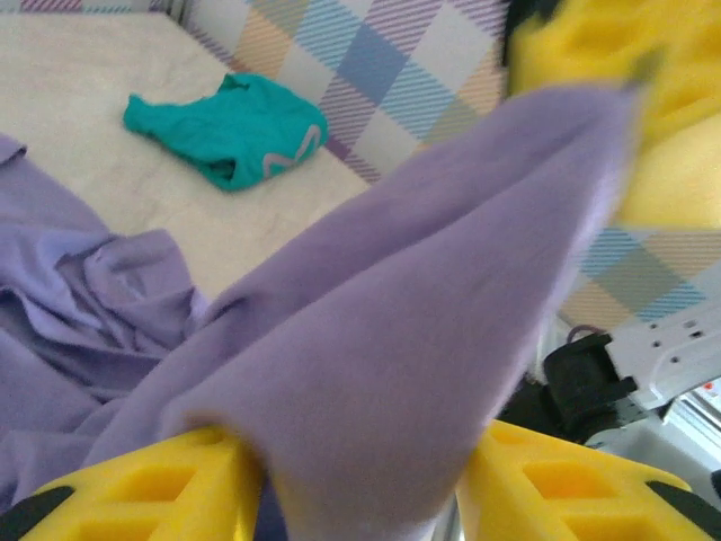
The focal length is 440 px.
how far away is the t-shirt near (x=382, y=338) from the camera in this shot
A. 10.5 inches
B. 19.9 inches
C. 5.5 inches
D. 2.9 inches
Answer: D
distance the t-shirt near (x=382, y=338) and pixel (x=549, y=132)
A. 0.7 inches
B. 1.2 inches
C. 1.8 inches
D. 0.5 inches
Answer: C
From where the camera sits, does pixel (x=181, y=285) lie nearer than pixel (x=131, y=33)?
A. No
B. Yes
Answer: B
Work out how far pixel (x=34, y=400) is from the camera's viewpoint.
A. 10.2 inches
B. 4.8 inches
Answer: A
